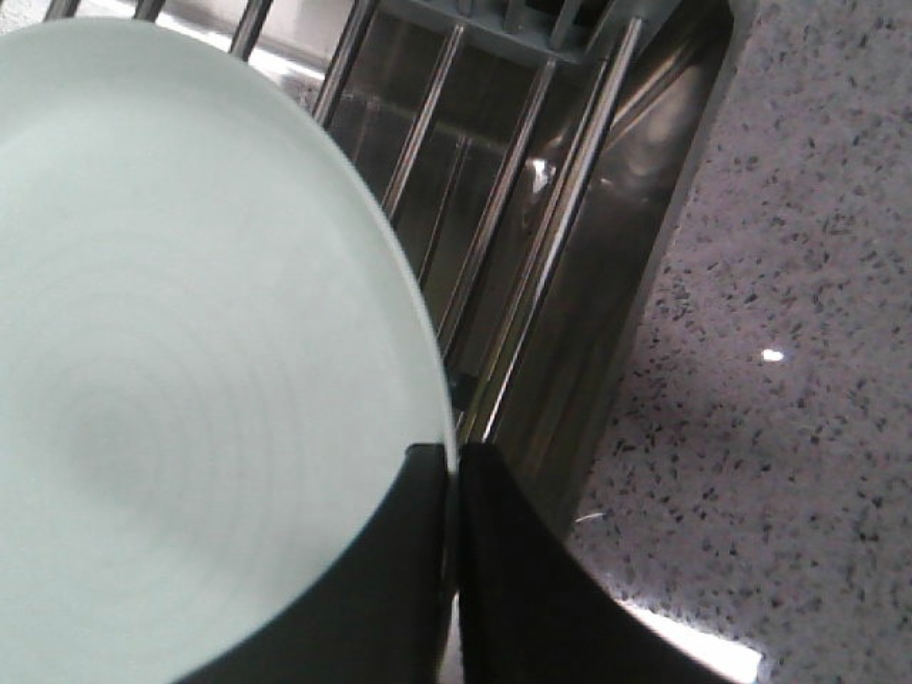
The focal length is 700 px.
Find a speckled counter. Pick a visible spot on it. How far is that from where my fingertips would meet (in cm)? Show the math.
Where the fingertips would meet: pixel (456, 496), depth ≈ 12.0 cm
Speckled counter: pixel (770, 284), depth ≈ 18.6 cm
Forward = object depth - fingertip depth = 18.6 - 12.0 = 6.6 cm
Right of the fingertips ≈ 8.2 cm
Down from the fingertips ≈ -4.0 cm
Distance = √(forward² + right² + down²) = √(6.6² + 8.2² + (-4.0)²) = 11.3 cm
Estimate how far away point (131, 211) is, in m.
0.15
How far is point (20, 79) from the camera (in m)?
0.15
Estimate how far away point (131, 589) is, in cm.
15.7
